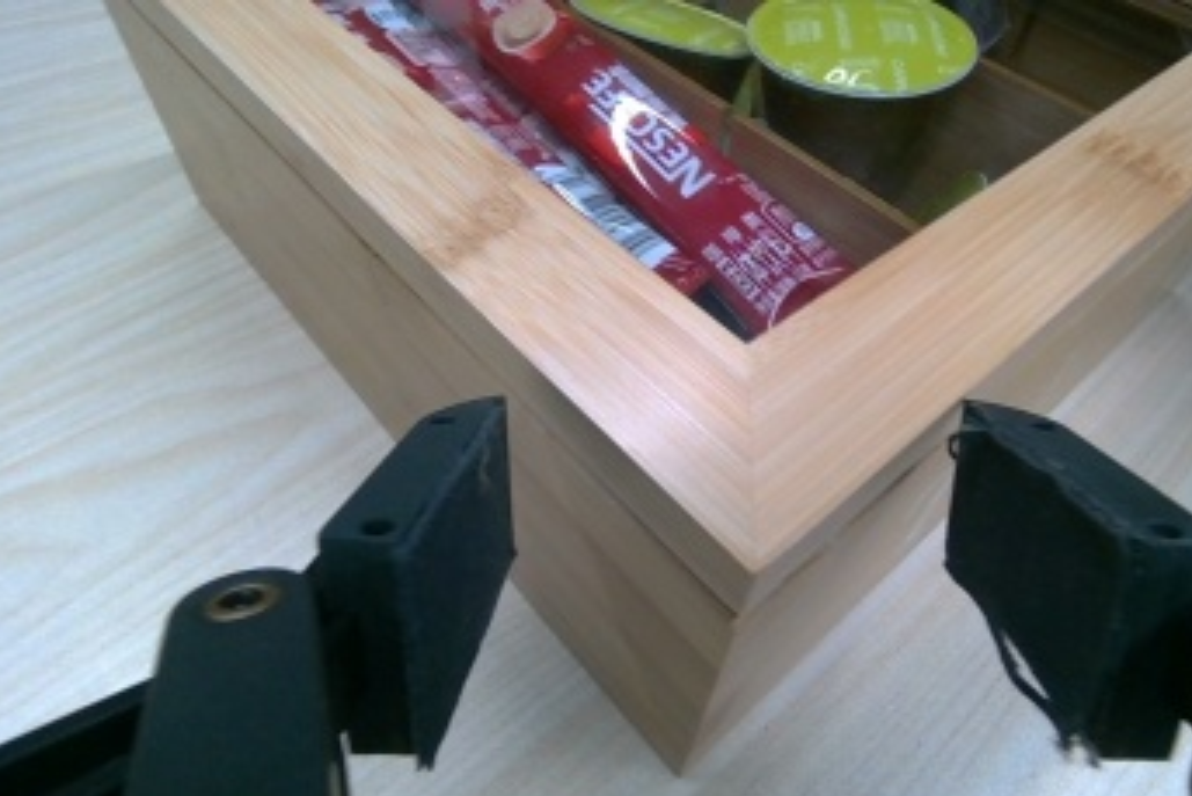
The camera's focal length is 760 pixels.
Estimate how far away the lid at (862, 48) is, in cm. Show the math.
Physical size ≈ 5.1 cm
Endpoints: (752, 48), (974, 48)
Size in the image = 974 − 752 = 222 px
Distance = focal length × physical size ÷ size in the image = 760 × 5.1 ÷ 222 = 17.5 cm
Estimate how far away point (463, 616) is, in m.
0.079
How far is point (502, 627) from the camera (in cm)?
16.3
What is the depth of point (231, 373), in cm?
20.0
